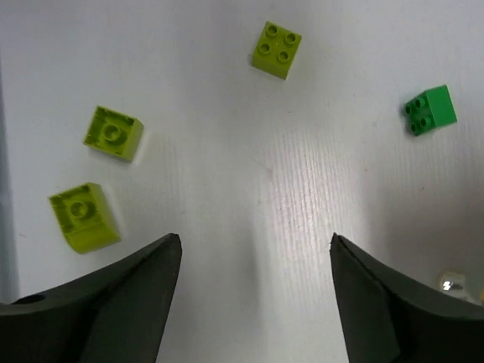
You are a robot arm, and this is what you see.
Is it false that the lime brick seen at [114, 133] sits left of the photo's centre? no
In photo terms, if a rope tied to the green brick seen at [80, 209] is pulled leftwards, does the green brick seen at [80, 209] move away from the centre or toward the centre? away from the centre
